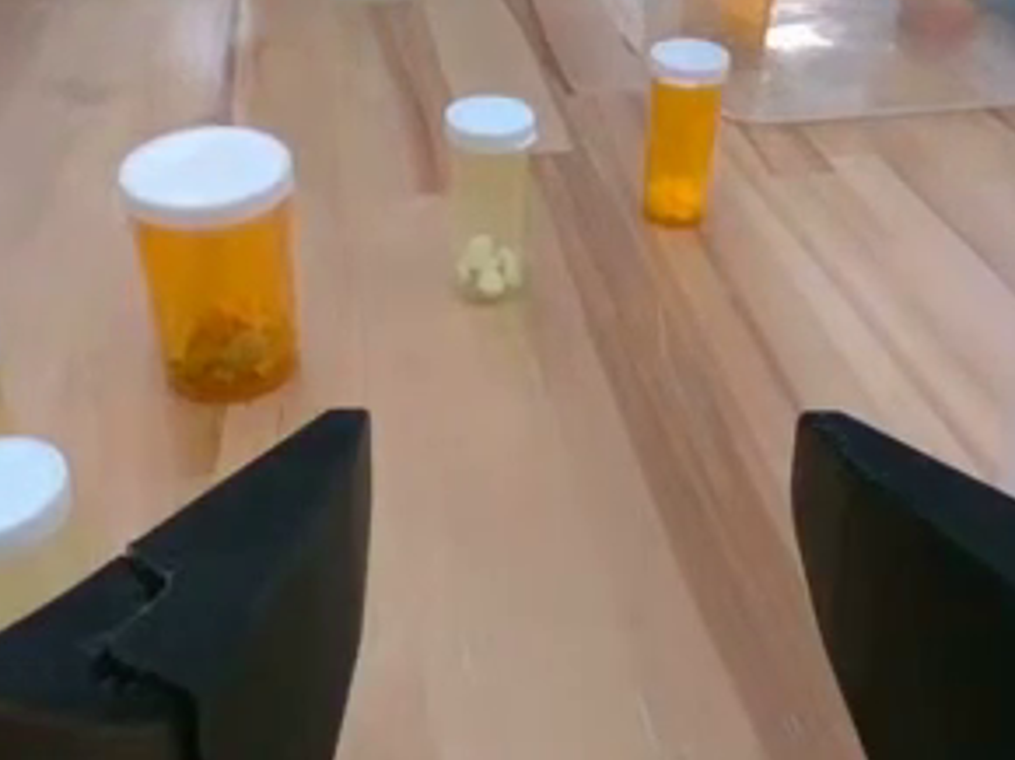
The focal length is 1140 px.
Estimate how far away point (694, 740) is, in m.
0.239
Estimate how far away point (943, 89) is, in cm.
48.6
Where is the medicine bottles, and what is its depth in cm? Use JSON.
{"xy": [211, 264], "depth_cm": 30.0}
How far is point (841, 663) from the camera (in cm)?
9.5
